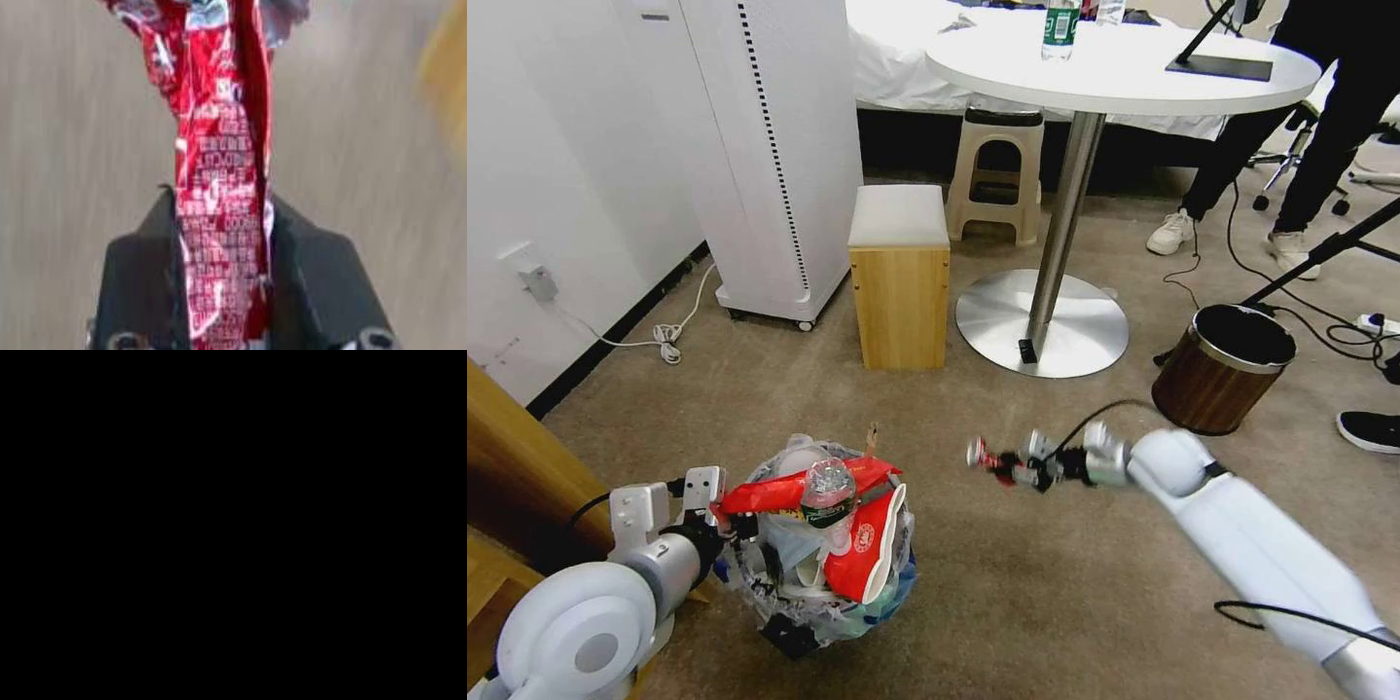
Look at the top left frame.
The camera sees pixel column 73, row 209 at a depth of 0.458 meters.
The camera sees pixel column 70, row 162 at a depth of 0.481 meters.
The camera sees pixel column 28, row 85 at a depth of 0.513 meters.
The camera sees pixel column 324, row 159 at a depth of 0.561 meters.
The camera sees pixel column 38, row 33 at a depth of 0.550 meters.
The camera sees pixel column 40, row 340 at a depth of 0.393 meters.
